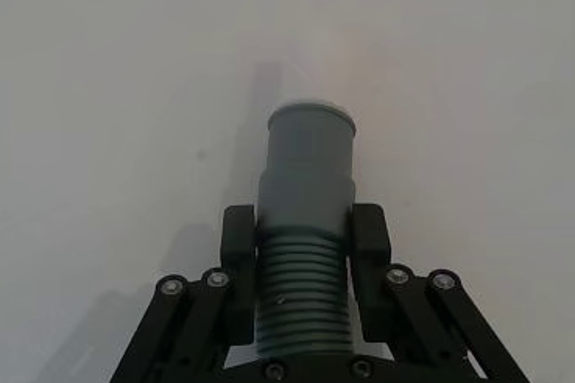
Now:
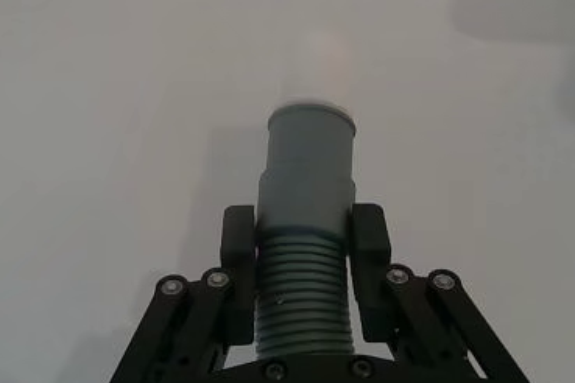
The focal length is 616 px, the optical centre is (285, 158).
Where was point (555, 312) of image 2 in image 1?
out of view
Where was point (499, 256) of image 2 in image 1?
out of view
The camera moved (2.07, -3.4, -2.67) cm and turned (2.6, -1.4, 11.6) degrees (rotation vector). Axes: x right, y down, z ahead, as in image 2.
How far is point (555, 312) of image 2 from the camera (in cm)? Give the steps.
Same point in image 1: out of view, so can't triangulate
Estimated depth ≈ 19.9 cm
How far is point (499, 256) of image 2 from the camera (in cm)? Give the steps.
Same point in image 1: out of view, so can't triangulate
Estimated depth ≈ 20.9 cm
